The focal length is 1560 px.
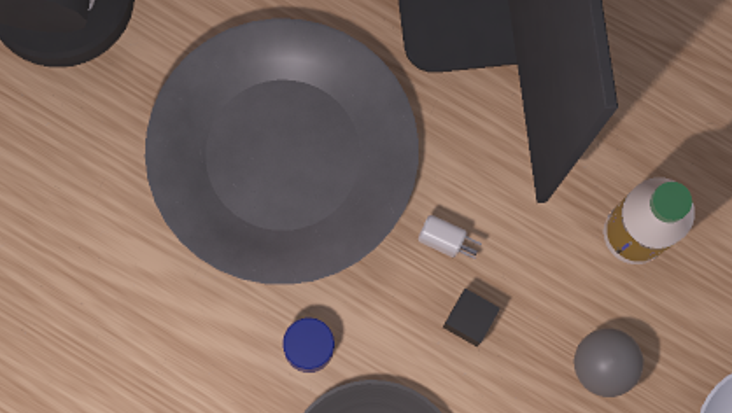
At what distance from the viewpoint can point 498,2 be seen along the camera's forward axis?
4.438 ft

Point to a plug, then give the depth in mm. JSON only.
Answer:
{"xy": [445, 237], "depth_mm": 1292}

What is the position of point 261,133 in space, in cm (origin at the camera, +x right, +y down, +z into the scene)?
(-8.9, -6.2, 133.2)

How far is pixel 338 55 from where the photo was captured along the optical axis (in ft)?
4.374

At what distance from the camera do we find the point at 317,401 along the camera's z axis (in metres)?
1.273

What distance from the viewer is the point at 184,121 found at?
1.324 m

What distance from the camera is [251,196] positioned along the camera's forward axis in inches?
52.04

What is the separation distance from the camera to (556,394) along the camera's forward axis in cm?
130.2

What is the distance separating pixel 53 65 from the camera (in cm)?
133.3

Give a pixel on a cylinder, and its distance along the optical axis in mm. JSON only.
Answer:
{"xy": [309, 345], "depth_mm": 1262}

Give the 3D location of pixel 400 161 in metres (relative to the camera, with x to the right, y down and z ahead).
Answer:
(0.029, -0.038, 1.316)

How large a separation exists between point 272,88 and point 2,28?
0.759 feet

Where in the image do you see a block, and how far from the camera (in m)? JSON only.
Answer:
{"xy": [471, 317], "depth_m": 1.278}

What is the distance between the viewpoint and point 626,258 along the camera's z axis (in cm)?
130.7

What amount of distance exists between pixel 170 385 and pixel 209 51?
28.3 centimetres
